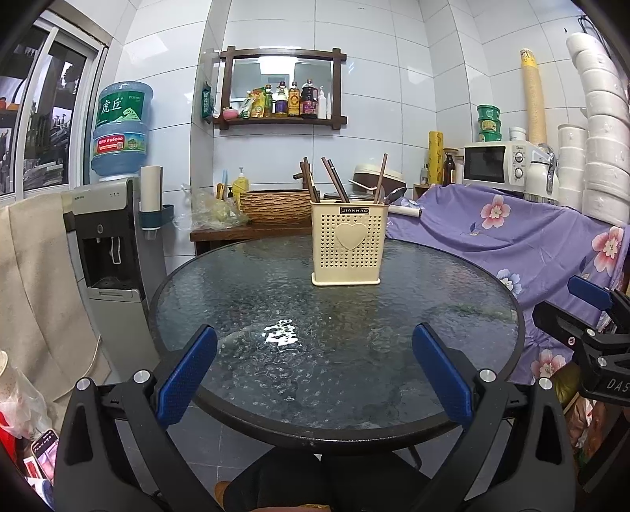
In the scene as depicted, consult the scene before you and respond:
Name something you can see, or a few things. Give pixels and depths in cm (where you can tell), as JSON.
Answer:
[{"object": "cream perforated utensil holder", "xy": [347, 244], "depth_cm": 43.7}, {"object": "basket", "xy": [275, 204], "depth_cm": 98.8}, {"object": "microwave", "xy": [496, 163], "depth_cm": 88.1}, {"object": "purple flowered cloth", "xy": [512, 240], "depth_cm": 69.7}, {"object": "round glass table", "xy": [236, 299]}, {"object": "water dispenser", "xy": [110, 236]}]

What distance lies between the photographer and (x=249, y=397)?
0.203 m

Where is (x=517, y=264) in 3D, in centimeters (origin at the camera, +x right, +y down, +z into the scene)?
(73.1, 3.5, 64.5)

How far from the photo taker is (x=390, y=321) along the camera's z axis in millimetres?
340

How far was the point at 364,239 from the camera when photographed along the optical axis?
437 millimetres

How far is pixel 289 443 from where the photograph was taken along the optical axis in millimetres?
161

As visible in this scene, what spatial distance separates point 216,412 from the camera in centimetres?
18.4

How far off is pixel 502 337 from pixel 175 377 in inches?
15.48

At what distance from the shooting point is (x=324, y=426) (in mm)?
174

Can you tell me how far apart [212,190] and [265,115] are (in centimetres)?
52.2

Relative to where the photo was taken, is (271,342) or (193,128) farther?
(193,128)

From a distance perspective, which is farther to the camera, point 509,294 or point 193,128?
point 193,128

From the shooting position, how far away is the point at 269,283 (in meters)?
0.473

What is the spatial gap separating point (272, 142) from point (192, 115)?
0.547m

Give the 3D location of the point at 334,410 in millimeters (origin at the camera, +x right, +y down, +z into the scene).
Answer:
(18, 144, 191)

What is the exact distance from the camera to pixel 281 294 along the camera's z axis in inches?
16.81

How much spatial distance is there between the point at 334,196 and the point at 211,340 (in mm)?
1004

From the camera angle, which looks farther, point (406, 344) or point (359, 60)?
point (359, 60)
